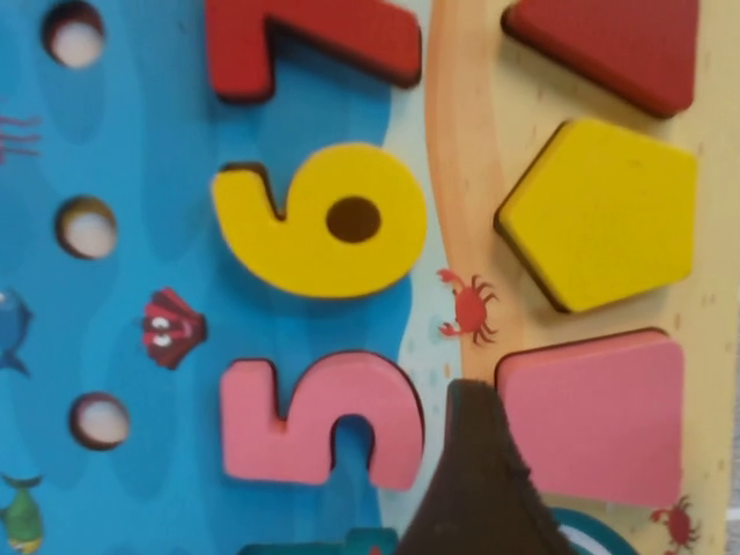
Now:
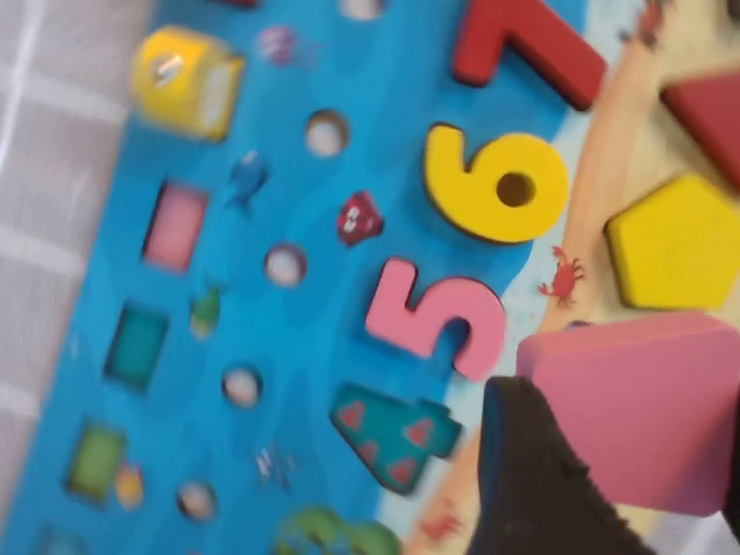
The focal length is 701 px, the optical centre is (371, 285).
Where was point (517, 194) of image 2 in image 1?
[360, 225]
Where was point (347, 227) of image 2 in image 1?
[159, 343]
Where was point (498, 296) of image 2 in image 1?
[393, 360]
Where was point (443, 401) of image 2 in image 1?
[381, 523]
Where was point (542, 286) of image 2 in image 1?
[445, 326]
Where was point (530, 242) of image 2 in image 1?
[405, 277]
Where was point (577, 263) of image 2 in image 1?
[478, 281]
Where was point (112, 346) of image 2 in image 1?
out of view
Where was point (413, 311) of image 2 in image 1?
[284, 425]
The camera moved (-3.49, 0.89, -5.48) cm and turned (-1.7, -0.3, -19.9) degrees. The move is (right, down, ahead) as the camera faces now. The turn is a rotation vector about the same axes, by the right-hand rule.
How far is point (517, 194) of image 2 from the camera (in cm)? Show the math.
In image 1: (360, 225)
Lens distortion: small
With the camera's turn undone = (360, 225) rotated by (1.7, 0.3, 19.9) degrees = (388, 205)
Parallax in x = 388 - 517 = -129 px
Pixels from centre = 388 - 371 = 17 px
Depth = (focal length * move right - pixels from centre * move ahead) / parallax = (701 * (-3.49) - 17 * (-5.48)) / (-129) = (-2446.49 - (-93.16)) / (-129) = -2353.33 / (-129) = 18.2 cm
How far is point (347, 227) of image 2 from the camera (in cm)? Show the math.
In image 1: (159, 343)
Lens distortion: small
With the camera's turn undone = (159, 343) rotated by (1.7, 0.3, 19.9) degrees = (160, 248)
Parallax in x = 160 - 347 = -187 px
Pixels from centre = 160 - 371 = -211 px
Depth = (focal length * move right - pixels from centre * move ahead) / parallax = (701 * (-3.49) - (-211) * (-5.48)) / (-187) = (-2446.49 - 1156.28) / (-187) = -3602.77 / (-187) = 19.3 cm
